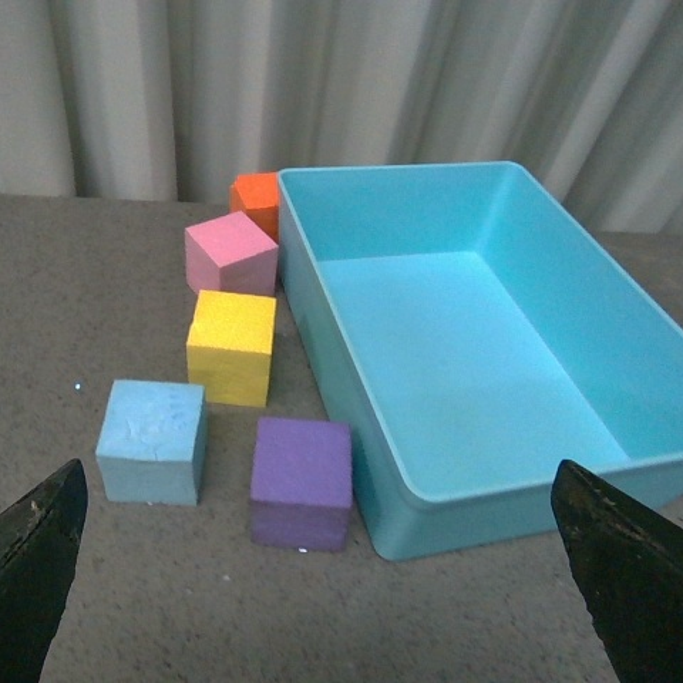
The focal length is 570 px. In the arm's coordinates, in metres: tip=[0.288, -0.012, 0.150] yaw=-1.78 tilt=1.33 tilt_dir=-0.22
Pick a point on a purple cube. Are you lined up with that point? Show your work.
Purple cube: pixel (300, 498)
Where the gripper would land if lowered vertically: below the image
Gap right in the image: about 0.023 m
Gap up in the image: about 0.114 m
Image right, in the arm's axes = (cos(yaw), sin(yaw)) = (cos(-1.78), sin(-1.78)) = (-0.208, -0.978)
Image up, in the arm's axes = (-sin(yaw), cos(yaw)) = (0.978, -0.208)
Move = gap right * image right + gap up * image up = 0.023 * (-0.208, -0.978) + 0.114 * (0.978, -0.208) = (0.107, -0.046) m
New position = tip + move = (0.288, -0.012) + (0.107, -0.046) = (0.395, -0.058) m
Distance to move = sqrt(0.107^2 + (-0.046)^2) = 0.116 m
Lined up (within 0.02 m)? 0.116 >= 0.02, so no
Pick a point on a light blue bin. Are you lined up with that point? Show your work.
Light blue bin: pixel (484, 347)
Where the gripper would land if lowered vertically: below the image
Gap right in the image: about 0.197 m
Gap up in the image: about 0.303 m
Image right, in the arm's axes = (cos(yaw), sin(yaw)) = (cos(-1.78), sin(-1.78)) = (-0.208, -0.978)
Image up, in the arm's axes = (-sin(yaw), cos(yaw)) = (0.978, -0.208)
Move = gap right * image right + gap up * image up = 0.197 * (-0.208, -0.978) + 0.303 * (0.978, -0.208) = (0.255, -0.256) m
New position = tip + move = (0.288, -0.012) + (0.255, -0.256) = (0.543, -0.268) m
Distance to move = sqrt(0.255^2 + (-0.256)^2) = 0.361 m
Lined up (within 0.02 m)? 0.361 >= 0.02, so no
